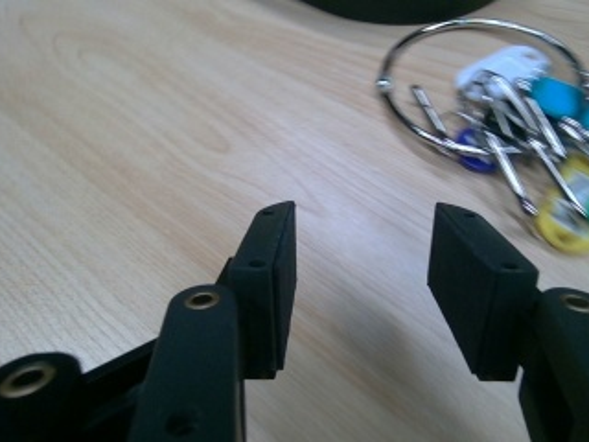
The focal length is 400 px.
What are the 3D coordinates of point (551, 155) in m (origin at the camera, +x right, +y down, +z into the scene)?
(0.094, -0.024, 0.138)

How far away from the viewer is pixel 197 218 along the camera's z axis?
0.502 feet

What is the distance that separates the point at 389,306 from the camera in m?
0.129

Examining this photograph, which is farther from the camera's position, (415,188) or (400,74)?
(400,74)

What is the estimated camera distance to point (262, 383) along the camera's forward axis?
0.122 metres

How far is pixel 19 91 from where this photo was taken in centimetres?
19.7

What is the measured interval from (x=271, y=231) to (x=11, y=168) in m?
0.142

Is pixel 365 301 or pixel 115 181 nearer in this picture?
pixel 365 301

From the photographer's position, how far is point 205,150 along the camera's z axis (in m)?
0.169

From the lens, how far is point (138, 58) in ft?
0.659

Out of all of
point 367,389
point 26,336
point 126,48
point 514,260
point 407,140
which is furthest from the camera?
point 126,48

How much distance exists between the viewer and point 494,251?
75 millimetres

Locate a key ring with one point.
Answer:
(479, 83)

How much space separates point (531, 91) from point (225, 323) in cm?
15.3

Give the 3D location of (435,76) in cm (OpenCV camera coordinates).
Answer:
(6.4, -6.6, 17.7)

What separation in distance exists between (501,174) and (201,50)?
0.492ft

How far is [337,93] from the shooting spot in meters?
0.178

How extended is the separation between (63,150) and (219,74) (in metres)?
0.074
